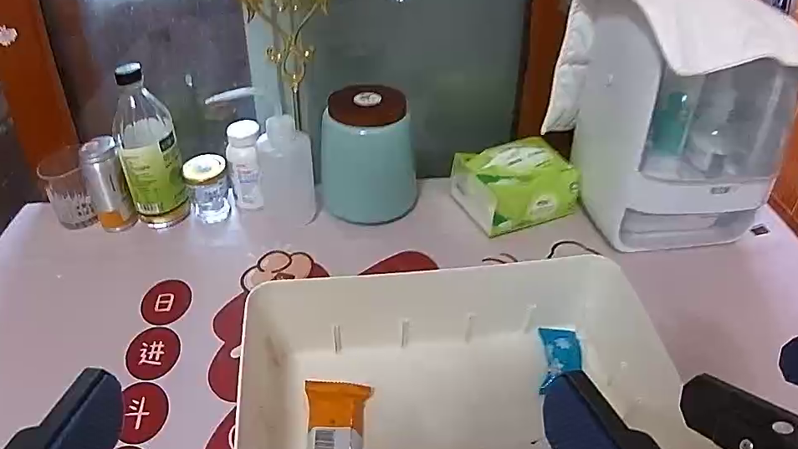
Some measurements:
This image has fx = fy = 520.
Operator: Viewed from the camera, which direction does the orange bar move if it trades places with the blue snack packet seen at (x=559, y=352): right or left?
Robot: Right.
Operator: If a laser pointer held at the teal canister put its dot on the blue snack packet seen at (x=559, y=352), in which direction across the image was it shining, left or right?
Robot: Right.
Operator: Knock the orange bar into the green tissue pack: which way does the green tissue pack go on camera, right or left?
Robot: Right.
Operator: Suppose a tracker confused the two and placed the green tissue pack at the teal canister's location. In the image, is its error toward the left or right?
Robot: Left.
